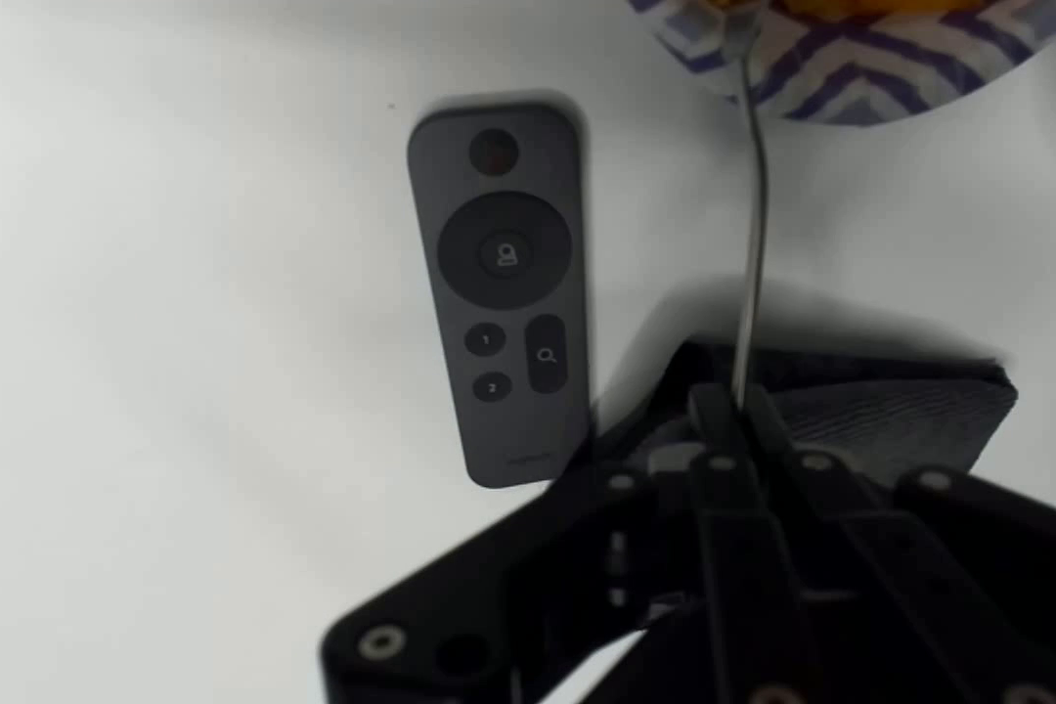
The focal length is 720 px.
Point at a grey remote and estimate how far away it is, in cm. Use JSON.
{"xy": [495, 154], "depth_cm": 19.2}
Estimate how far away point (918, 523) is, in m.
0.103
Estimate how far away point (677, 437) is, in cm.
21.7
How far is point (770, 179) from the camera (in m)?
0.220
